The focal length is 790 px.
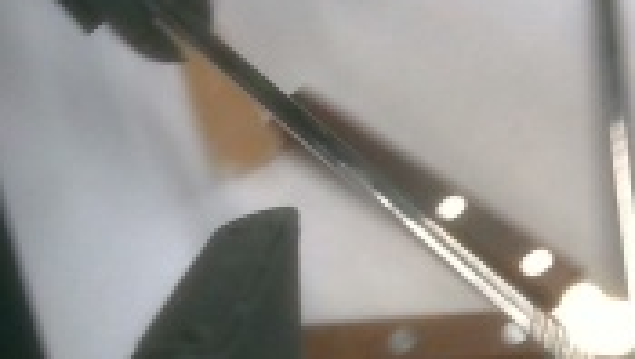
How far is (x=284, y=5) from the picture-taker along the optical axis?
26.4 centimetres

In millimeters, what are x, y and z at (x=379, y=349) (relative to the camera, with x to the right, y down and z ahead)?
(15, 41, 187)

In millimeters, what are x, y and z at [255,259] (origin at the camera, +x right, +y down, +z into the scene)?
(-6, 9, 86)

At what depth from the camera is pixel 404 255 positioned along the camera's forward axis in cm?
21.0

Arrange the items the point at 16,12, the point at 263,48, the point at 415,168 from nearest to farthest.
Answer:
the point at 415,168 < the point at 263,48 < the point at 16,12

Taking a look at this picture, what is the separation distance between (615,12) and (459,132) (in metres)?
0.06

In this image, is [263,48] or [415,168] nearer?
[415,168]

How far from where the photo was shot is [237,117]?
0.23m

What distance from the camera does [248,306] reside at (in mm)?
76

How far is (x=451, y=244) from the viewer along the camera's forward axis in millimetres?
204

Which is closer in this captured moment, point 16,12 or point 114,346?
point 114,346

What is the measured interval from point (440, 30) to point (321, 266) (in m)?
0.09

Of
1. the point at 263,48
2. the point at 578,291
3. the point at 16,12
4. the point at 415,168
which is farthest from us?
the point at 16,12

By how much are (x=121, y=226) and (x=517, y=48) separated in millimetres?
129

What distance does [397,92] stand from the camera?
0.24 m

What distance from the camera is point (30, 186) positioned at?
0.24 metres

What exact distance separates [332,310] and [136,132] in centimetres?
8.7

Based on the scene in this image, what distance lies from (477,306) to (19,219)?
0.14 metres

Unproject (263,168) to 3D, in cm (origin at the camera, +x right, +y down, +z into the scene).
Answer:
(-1.5, -0.3, 23.3)

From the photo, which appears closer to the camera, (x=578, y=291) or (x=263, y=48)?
(x=578, y=291)

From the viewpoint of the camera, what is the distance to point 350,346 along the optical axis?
18.9 centimetres

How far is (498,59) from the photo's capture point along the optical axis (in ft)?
0.78

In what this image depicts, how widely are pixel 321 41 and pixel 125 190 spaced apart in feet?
0.25
